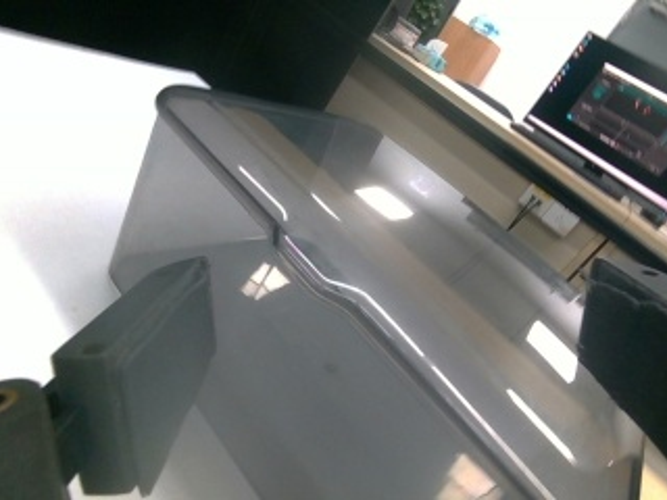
The lit screen at pixel <636, 115> is at a depth of 1.433m.
The actual distance between the box at pixel <334, 396> and point <322, 473> is close to 0.034m.
By my estimate, the box at pixel <334, 396> is 0.159m from the camera.
Out of point <13, 107> and point <478, 157>, the one further from the camera is point <478, 157>.
As the crow flies, point <84, 169> to the lit screen at pixel <636, 115> is 1.671m.
The depth of point <307, 284> is 0.156m.
